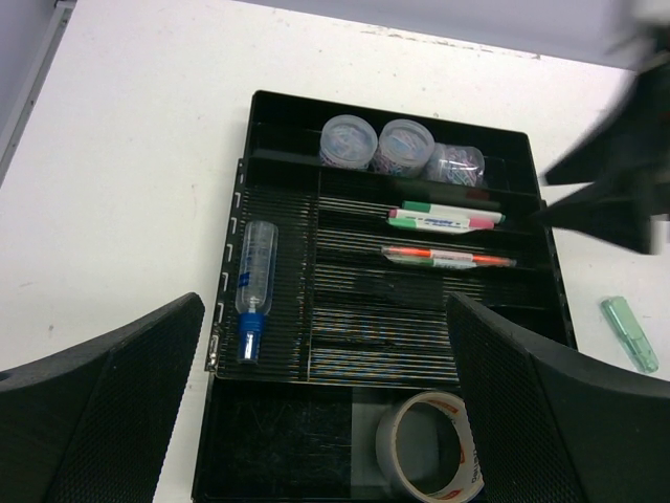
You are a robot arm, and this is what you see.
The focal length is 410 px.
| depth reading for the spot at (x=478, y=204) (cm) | 46.3 |
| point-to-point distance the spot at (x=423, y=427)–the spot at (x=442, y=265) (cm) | 16.1 |
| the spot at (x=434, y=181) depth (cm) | 43.5 |
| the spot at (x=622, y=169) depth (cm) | 20.9 |
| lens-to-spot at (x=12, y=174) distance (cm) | 39.7 |
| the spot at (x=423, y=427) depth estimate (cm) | 36.9 |
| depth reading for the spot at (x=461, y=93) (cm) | 56.5 |
